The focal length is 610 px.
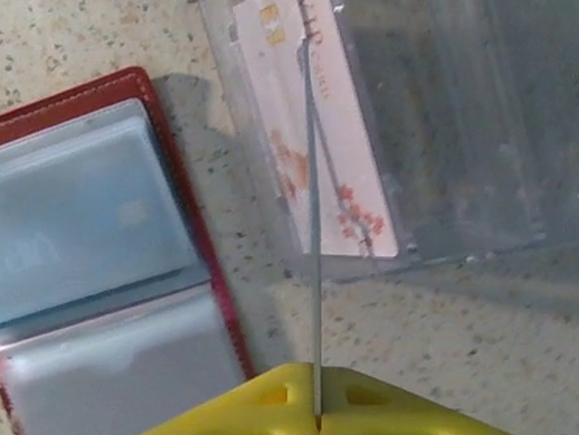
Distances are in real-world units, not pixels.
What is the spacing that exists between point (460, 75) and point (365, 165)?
57 mm

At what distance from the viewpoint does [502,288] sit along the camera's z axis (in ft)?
0.71

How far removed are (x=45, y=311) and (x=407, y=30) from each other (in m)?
0.17

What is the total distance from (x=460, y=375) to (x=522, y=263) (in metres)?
0.05

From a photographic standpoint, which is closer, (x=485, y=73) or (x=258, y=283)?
(x=485, y=73)

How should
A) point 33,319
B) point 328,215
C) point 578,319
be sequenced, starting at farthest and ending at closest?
point 33,319 → point 578,319 → point 328,215

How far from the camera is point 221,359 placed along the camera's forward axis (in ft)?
0.76

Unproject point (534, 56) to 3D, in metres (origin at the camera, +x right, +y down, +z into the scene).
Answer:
(0.082, -0.054, 0.197)

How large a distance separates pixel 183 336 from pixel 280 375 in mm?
151

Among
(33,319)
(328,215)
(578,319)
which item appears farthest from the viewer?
(33,319)

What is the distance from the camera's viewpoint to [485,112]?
20.3cm

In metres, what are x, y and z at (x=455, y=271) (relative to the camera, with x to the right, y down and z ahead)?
(0.060, 0.019, 0.218)

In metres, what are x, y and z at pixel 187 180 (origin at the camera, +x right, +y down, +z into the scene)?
(-0.038, -0.014, 0.225)

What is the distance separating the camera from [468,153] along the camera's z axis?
0.21m

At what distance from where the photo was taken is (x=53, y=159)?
218mm

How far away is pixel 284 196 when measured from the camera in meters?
0.21

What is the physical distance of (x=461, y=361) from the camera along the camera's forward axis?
0.23m

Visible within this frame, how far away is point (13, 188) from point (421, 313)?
0.15 metres

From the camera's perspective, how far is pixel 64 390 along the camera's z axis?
0.24m

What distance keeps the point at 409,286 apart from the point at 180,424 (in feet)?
0.52

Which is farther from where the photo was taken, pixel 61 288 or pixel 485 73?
pixel 61 288

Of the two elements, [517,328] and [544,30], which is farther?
[517,328]

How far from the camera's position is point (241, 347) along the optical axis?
234 millimetres
